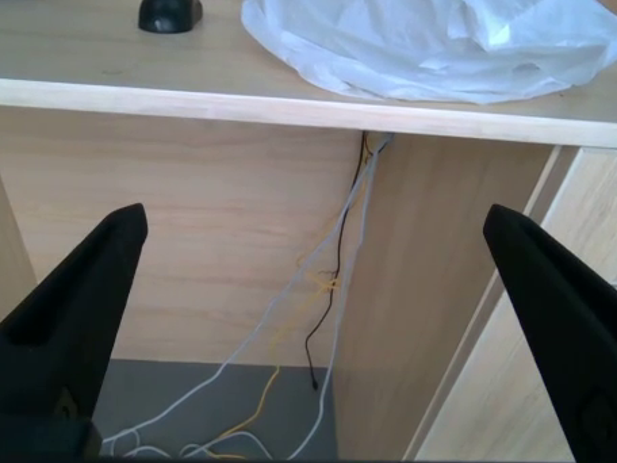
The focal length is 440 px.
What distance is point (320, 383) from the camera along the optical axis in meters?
1.155

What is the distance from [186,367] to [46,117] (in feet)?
2.318

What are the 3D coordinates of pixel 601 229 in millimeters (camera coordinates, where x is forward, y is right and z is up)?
(352, 227, 2)

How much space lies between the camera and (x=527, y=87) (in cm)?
28.6

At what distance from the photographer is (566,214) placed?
346mm

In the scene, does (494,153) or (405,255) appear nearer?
(494,153)

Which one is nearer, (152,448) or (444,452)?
(444,452)

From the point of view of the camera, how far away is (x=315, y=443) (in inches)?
41.91

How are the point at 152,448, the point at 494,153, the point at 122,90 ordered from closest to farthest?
the point at 122,90 < the point at 494,153 < the point at 152,448

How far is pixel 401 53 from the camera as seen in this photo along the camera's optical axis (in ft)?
0.889

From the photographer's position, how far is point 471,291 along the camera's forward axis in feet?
1.477

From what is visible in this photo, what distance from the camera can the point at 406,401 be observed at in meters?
0.619

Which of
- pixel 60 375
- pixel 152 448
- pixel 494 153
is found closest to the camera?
pixel 60 375

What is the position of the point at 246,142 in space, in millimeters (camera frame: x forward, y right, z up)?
(813, -119, 165)

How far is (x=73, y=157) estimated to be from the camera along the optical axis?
0.810 m

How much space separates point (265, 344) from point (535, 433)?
2.357ft

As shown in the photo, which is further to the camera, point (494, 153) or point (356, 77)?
point (494, 153)

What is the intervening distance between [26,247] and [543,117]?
1012 millimetres

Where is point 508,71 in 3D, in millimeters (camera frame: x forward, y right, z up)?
(274, 121, 98)

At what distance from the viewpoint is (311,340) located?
3.700 ft

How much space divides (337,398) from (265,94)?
95.3 cm

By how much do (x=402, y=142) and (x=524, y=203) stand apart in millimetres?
334

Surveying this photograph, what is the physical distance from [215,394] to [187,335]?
169 mm
